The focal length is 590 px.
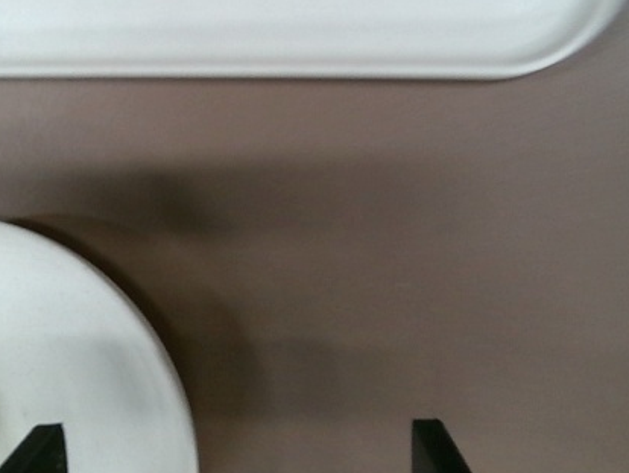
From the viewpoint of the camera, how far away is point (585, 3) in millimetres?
193

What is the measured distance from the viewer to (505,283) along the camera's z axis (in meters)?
0.221

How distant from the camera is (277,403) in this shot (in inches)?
9.88

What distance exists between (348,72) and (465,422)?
0.141 meters

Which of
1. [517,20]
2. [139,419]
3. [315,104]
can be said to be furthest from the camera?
[139,419]

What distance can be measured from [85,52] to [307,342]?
14.8 cm

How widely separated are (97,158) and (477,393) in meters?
0.181

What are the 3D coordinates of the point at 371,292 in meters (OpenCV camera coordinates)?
(0.022, 0.022, 0.233)

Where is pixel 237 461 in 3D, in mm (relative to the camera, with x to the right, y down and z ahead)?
(-34, 100, 261)

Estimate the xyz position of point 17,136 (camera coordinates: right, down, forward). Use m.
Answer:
(-0.131, -0.044, 0.250)

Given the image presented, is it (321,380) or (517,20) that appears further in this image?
(321,380)

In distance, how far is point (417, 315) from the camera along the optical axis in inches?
9.08

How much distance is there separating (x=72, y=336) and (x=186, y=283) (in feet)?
0.182

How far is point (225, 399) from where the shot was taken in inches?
10.02

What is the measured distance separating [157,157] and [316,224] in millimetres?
71

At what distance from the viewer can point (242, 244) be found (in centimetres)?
23.8

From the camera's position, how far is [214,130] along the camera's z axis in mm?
230

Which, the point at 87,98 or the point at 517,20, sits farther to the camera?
the point at 87,98

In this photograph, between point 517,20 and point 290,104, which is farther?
point 290,104

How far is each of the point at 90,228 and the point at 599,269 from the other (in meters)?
0.202

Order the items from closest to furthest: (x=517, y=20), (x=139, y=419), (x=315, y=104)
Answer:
(x=517, y=20) < (x=315, y=104) < (x=139, y=419)

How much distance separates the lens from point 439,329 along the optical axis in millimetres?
230

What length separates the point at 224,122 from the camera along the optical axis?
0.749ft
